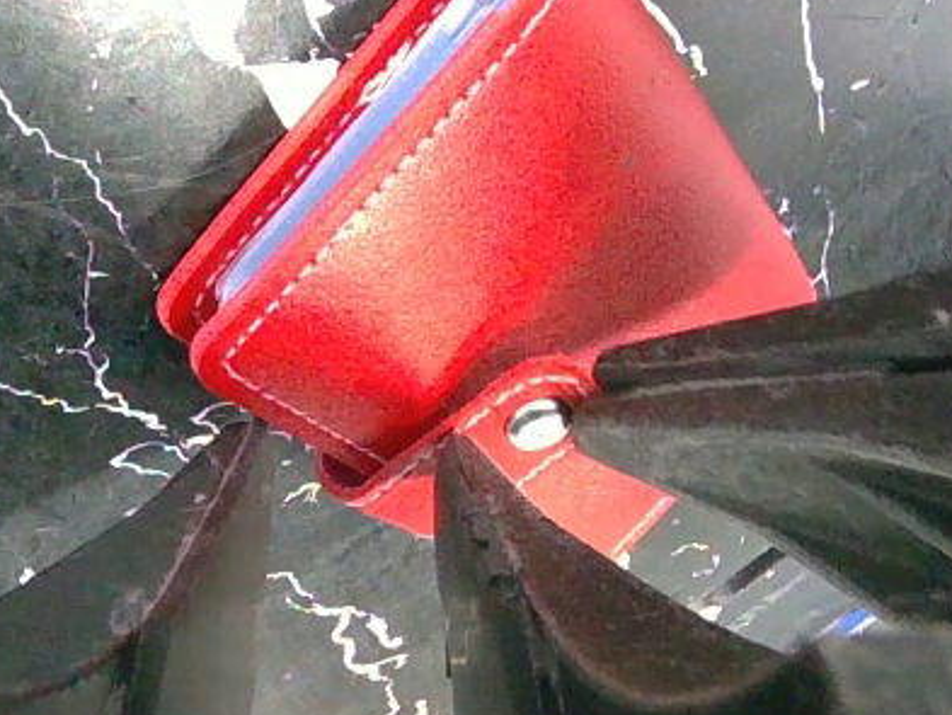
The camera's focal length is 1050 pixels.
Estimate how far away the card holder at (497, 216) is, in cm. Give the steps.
Real size ≈ 7.7 cm
Edges: (332, 492), (686, 71)
Apparent size = √((686 - 332)² + (492 - 71)²) = 550 px
Distance from the camera = focal length × real size / apparent size = 1050 × 7.7 / 550 = 14.7 cm
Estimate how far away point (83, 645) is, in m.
0.073
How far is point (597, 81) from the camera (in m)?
0.131
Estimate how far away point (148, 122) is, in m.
0.127
